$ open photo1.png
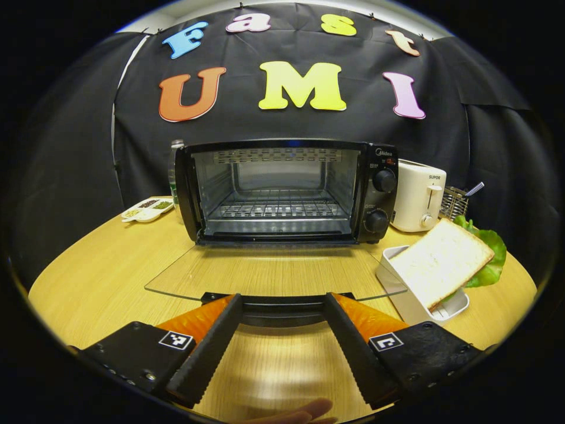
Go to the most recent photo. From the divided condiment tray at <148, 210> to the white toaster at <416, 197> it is 65.4 cm.
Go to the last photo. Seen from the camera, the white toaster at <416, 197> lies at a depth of 29.3 cm.
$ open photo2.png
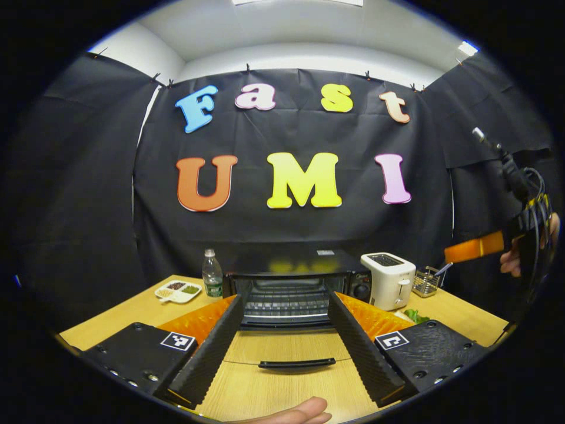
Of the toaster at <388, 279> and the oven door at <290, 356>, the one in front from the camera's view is the oven door.
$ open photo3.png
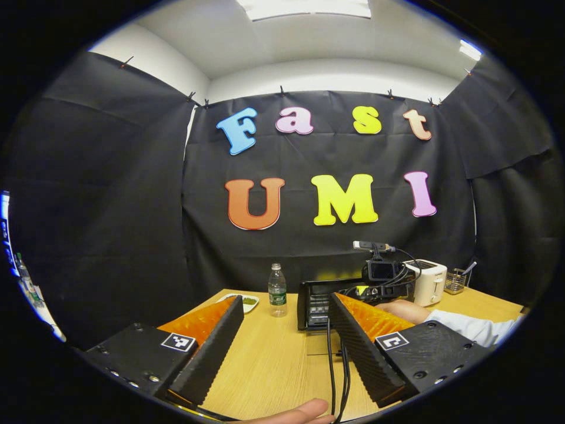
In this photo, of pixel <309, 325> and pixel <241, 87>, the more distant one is pixel <241, 87>.
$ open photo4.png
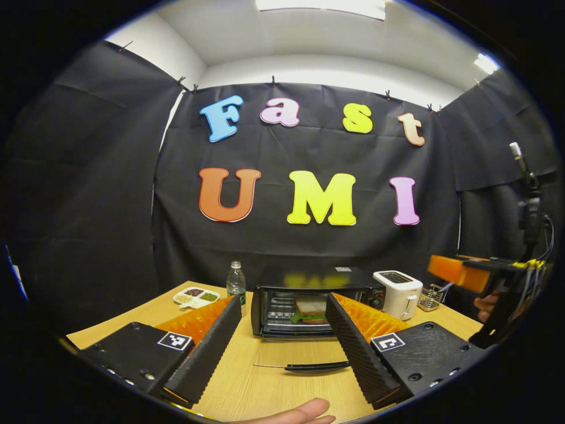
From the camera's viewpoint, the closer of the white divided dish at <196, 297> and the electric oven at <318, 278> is the electric oven.
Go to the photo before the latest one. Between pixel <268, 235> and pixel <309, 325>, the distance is 53.2 cm.
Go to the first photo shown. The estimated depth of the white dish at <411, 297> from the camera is 14.8 cm.
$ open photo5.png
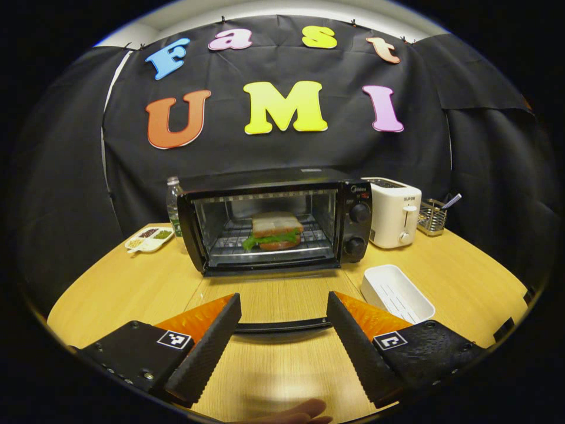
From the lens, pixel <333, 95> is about 62.0 cm away.
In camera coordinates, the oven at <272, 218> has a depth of 40.2 cm.
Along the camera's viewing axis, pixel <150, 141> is 59.9 cm out.
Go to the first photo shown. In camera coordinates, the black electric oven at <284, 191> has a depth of 47.2 cm.
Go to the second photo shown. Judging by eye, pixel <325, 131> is 84.6 cm from the camera.
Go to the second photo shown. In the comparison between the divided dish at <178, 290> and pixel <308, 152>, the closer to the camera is the divided dish at <178, 290>.
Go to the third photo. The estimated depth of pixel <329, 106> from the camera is 97.1 cm.
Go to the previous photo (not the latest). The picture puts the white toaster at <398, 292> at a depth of 41.3 cm.
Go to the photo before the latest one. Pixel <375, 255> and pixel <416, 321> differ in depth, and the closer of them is pixel <416, 321>.
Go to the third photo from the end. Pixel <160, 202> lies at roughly 76.2 cm from the camera.
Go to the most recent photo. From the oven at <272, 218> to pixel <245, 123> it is 47.8 cm.
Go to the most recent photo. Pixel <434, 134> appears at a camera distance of 59.7 cm.
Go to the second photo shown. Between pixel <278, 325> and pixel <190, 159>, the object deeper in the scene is pixel <190, 159>.
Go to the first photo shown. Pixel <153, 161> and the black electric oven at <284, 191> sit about 59.3 cm from each other.
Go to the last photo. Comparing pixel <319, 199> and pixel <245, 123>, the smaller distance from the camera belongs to pixel <319, 199>.
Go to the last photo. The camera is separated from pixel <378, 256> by 37.2 cm.
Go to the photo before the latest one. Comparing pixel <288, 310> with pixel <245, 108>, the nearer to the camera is pixel <288, 310>.
